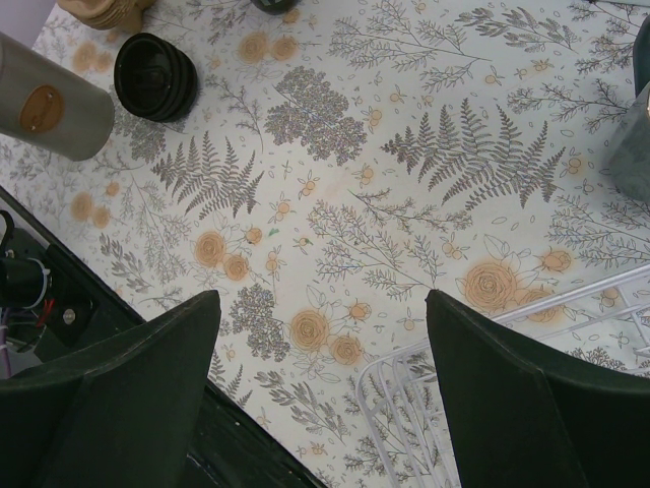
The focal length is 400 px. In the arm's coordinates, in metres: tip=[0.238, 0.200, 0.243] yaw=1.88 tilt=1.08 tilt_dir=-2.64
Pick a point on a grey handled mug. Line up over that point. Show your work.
Grey handled mug: pixel (631, 141)
Going straight down, the gripper lands at: (412, 310)
Gap right in the image ≈ 0.155 m
Gap up in the image ≈ 0.105 m
Image right, in the arm's axes = (cos(yaw), sin(yaw)) = (cos(1.88), sin(1.88)) = (-0.304, 0.953)
Image up, in the arm's axes = (-sin(yaw), cos(yaw)) = (-0.953, -0.304)
Move = gap right · image right + gap up · image up = 0.155 · (-0.304, 0.953) + 0.105 · (-0.953, -0.304) = (-0.147, 0.116) m
Target = tip + move = (0.238, 0.200) + (-0.147, 0.116) = (0.091, 0.316) m
Length of the move = √((-0.147)² + 0.116²) = 0.187 m
Already lined up (within 0.02 m)? 0.187 ≥ 0.02, so no
